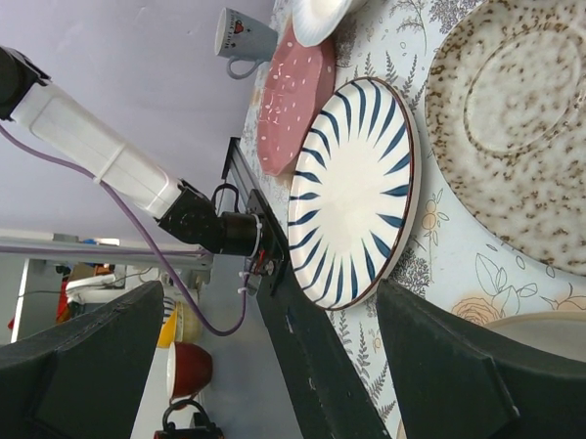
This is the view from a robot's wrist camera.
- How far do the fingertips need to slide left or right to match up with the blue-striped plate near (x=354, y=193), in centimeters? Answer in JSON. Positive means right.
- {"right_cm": 7.1}
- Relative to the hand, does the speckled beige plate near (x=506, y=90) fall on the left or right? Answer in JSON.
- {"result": "right"}
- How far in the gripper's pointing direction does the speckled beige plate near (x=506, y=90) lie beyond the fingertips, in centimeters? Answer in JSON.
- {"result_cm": 11.3}
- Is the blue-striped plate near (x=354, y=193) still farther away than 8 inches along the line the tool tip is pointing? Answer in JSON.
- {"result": false}
